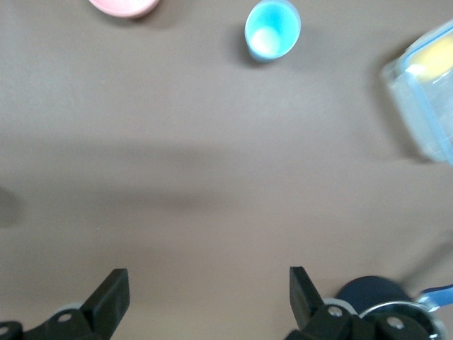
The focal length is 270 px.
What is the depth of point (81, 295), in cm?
57.1
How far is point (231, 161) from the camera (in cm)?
51.2
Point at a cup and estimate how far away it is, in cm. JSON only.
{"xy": [272, 24], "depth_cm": 45.7}
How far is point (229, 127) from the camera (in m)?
0.501
